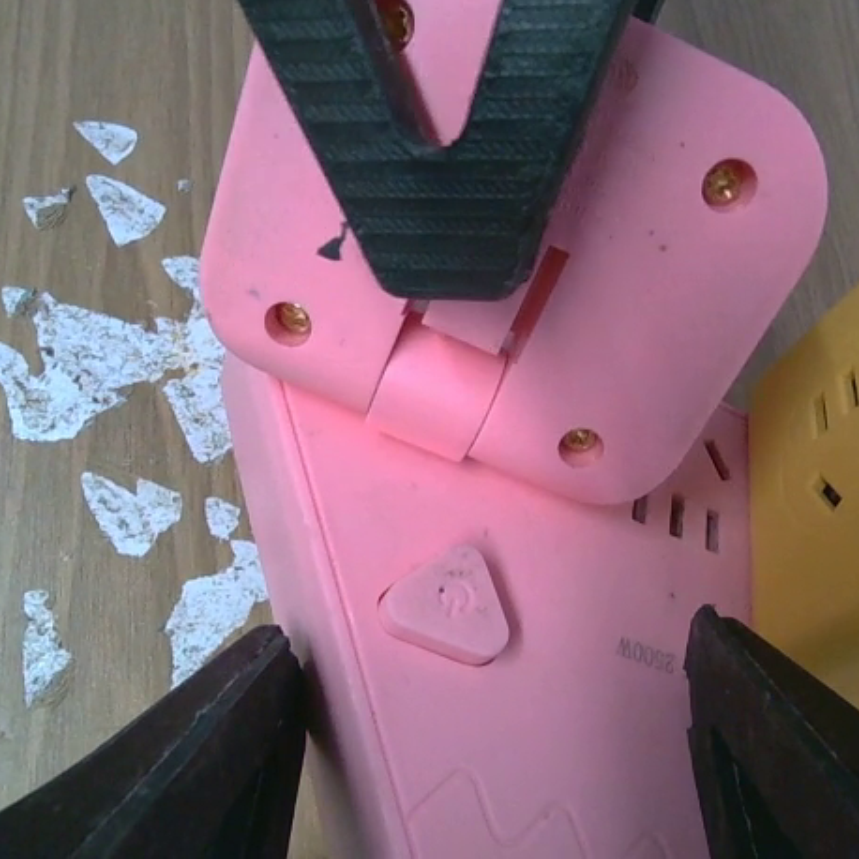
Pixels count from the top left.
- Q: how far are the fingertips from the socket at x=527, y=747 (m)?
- Something like 0.013 m.
